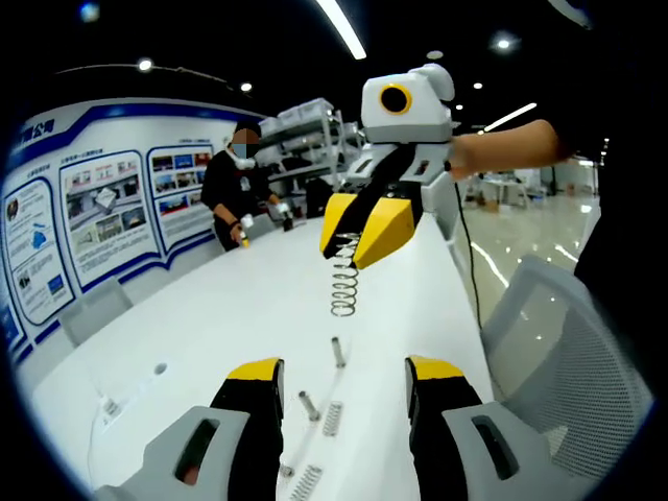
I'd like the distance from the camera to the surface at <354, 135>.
About 3.076 m.
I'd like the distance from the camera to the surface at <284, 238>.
About 1.305 m.
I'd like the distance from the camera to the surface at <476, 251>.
About 2.354 m.
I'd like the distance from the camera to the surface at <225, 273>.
About 0.852 m.
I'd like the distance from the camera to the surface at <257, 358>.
About 0.359 m.
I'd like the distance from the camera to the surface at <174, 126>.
About 1.616 m.
